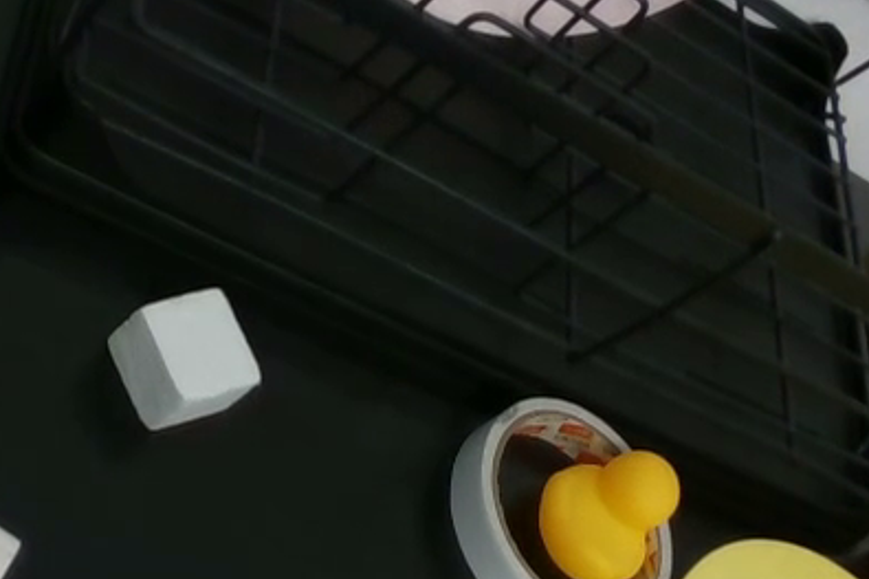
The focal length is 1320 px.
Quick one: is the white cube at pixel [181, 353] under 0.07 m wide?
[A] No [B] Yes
[B] Yes
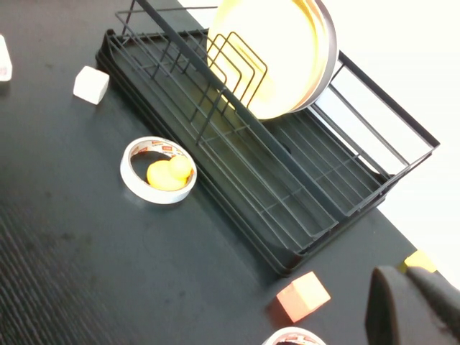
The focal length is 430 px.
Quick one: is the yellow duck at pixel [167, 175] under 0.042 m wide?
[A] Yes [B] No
[B] No
